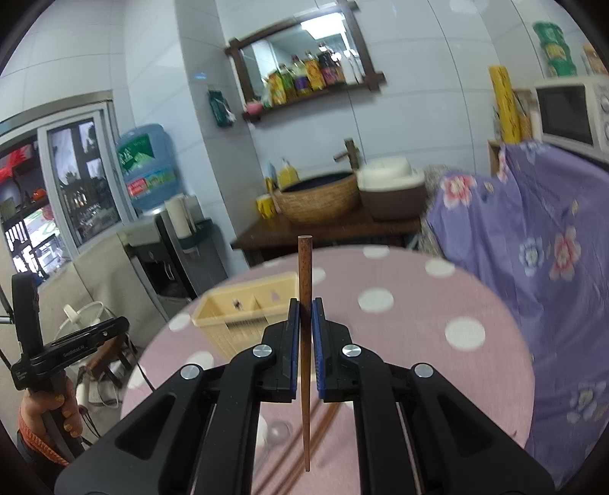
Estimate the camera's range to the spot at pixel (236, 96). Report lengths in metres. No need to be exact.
Roughly 1.09 m
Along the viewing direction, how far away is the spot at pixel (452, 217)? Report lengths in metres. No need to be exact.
Roughly 0.64 m
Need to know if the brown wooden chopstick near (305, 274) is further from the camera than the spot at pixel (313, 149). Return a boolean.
False
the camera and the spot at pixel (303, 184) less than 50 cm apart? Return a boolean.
False
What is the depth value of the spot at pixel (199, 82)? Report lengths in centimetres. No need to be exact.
Roughly 83 cm
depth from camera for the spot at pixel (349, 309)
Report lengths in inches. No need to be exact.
Roughly 17 in
